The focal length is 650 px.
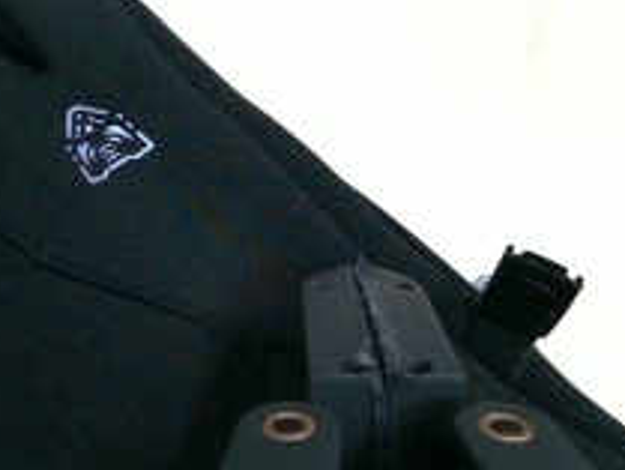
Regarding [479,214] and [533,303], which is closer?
[533,303]

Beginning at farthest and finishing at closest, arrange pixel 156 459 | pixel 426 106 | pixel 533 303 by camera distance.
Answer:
1. pixel 426 106
2. pixel 533 303
3. pixel 156 459

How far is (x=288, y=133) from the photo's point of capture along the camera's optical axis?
0.149m

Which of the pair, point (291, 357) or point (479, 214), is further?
point (479, 214)

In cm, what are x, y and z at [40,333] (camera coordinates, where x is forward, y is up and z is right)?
(9.9, -1.5, -4.2)

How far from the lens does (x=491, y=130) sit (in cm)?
16.9

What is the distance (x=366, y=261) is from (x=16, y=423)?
69 millimetres

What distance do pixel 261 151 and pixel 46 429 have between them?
0.074 meters

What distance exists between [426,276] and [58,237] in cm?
7.1

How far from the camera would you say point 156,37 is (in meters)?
0.150

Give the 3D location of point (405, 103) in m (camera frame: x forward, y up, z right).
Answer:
(0.164, 0.032, 0.023)

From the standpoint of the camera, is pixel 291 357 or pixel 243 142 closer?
pixel 291 357

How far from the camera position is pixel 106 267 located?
0.111 m

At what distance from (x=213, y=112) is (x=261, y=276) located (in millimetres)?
43

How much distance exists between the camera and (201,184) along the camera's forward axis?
0.420 feet

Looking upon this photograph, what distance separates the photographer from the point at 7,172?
11.4cm

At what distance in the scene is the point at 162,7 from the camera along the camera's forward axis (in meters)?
0.155

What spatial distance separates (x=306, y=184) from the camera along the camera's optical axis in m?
0.137

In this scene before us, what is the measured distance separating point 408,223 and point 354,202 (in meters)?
0.015

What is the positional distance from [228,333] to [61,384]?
30mm

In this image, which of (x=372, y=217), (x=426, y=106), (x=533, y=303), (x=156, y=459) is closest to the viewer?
(x=156, y=459)

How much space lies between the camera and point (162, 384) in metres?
0.103

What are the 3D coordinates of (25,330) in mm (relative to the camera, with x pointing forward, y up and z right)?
(99, -15, -44)
